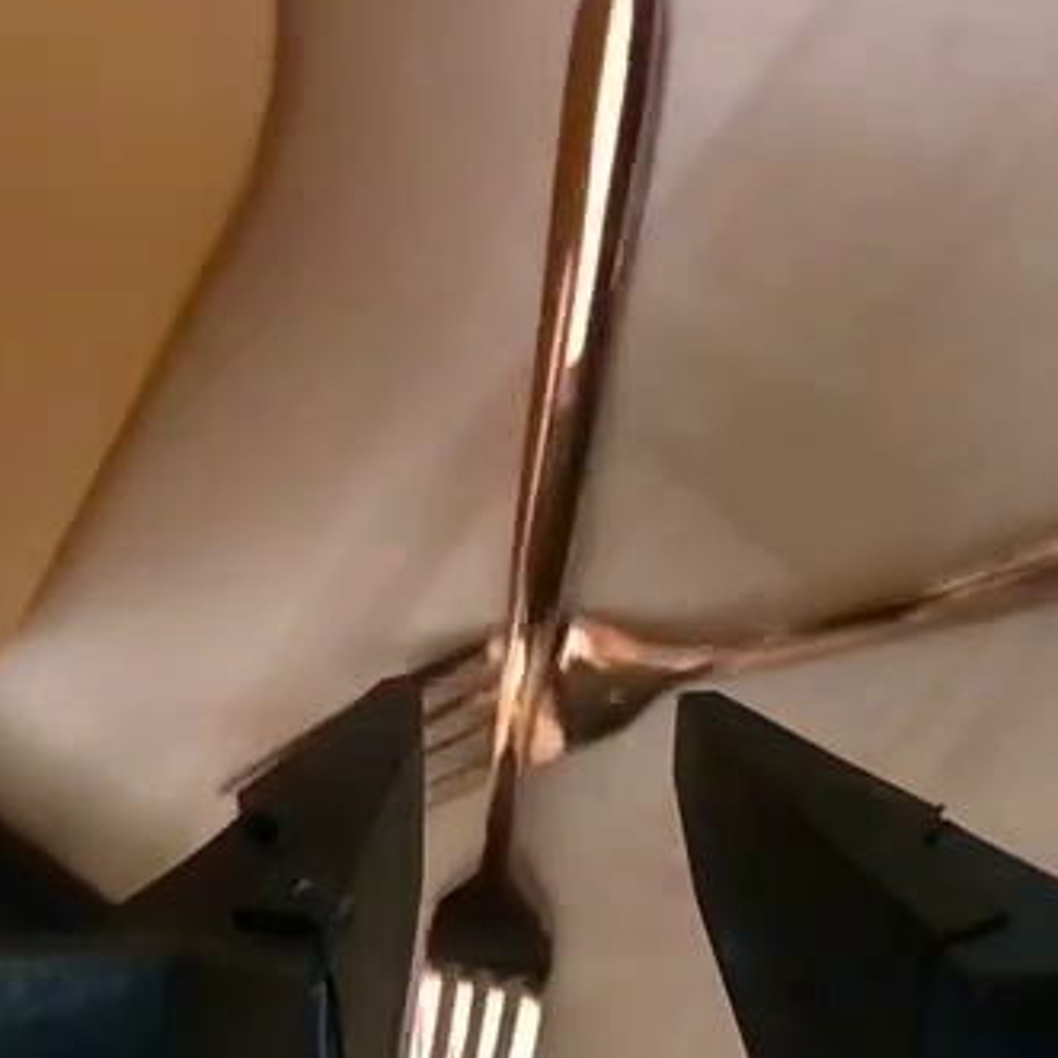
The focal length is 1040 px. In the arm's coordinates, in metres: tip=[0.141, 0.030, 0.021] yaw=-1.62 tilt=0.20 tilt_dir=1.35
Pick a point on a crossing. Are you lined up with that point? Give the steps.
Crossing: pixel (538, 672)
Going straight down, the gripper lands at: (597, 608)
Error right in the image ≈ -0.007 m
Error up in the image ≈ -0.010 m
Image right, in the arm's axes = (cos(yaw), sin(yaw)) = (cos(-1.62), sin(-1.62)) = (-0.049, -0.999)
Image up, in the arm's axes = (-sin(yaw), cos(yaw)) = (0.999, -0.049)
Move = error right * image right + error up * image up = -0.007 * (-0.049, -0.999) + (-0.010) * (0.999, -0.049) = (-0.010, 0.007) m
New position = tip + move = (0.141, 0.030) + (-0.010, 0.007) = (0.131, 0.037) m
Length of the move = sqrt((-0.010)^2 + 0.007^2) = 0.012 m
Lined up (within 0.02 m)? 0.012 < 0.02, so yes
